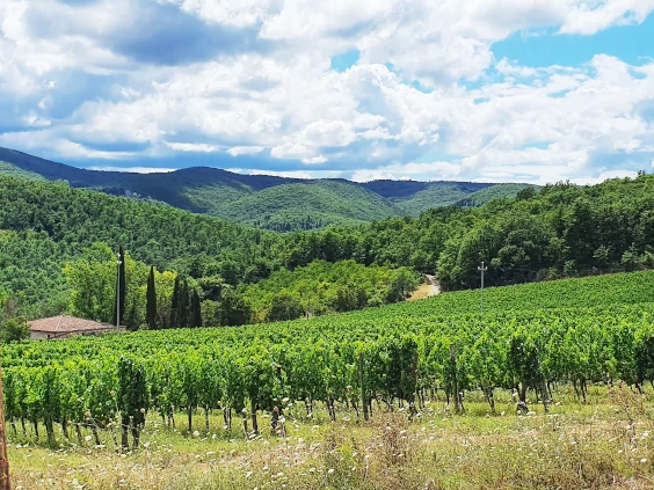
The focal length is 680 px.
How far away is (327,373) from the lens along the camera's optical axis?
19.9 meters

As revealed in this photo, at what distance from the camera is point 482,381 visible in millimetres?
20195

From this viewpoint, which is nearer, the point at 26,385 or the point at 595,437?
the point at 595,437

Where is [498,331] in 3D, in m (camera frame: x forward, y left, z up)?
(30.15, -7.60, -3.86)

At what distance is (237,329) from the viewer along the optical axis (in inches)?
2217

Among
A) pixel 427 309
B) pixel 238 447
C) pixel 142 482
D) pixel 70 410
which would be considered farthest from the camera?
pixel 427 309

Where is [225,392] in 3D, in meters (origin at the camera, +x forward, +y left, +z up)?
(19.13, 2.82, -4.10)

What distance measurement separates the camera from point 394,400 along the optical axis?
2247 cm

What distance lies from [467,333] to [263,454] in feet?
77.8

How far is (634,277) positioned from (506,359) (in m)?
53.8

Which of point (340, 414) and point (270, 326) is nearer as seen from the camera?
point (340, 414)

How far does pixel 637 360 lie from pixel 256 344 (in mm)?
15532

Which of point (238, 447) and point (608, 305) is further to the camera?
point (608, 305)

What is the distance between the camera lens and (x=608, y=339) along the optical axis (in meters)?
20.9

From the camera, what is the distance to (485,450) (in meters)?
8.03

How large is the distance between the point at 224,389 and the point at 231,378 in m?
0.50

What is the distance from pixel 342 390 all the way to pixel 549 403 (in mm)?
5883

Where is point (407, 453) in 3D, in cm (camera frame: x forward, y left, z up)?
(764, -90, -233)

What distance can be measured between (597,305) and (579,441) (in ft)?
170

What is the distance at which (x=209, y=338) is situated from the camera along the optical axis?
4448cm

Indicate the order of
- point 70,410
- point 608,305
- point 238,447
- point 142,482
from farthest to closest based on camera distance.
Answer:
1. point 608,305
2. point 70,410
3. point 238,447
4. point 142,482

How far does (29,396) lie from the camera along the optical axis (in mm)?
18914

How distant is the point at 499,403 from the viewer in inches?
811
